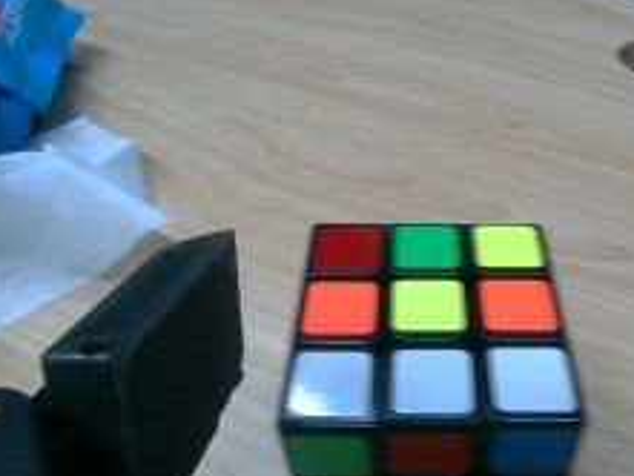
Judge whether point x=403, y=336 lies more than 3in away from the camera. yes
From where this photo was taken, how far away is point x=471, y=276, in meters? Close to 0.130m.
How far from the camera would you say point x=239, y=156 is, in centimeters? It's roughly 27.7cm from the lens.
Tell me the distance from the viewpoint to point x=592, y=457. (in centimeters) It's about 15.5cm away.
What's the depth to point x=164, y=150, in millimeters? 286mm or so.
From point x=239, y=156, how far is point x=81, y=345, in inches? The distance is about 8.4in.
